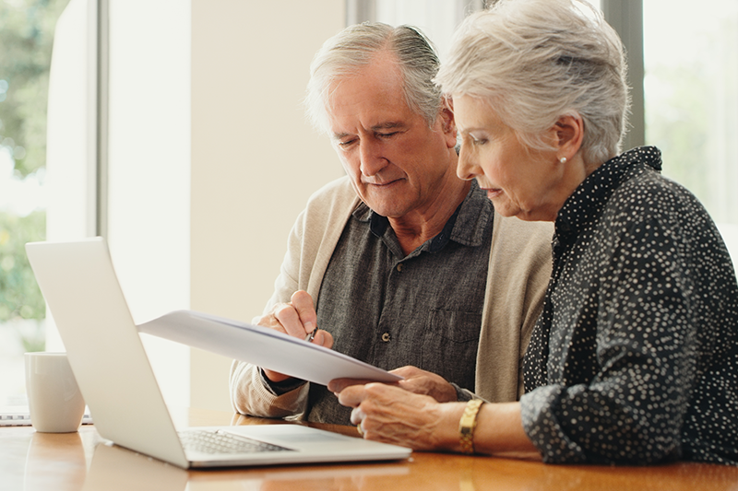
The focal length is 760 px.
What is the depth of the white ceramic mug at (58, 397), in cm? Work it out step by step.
Edge pixels: (54, 352), (54, 432)
Actual size ≈ 13.4 cm
Size in pixels = 432 - 352 = 80 px
Depth = focal length · actual size / size in pixels = 760 · 13.4 / 80 = 127.3 cm
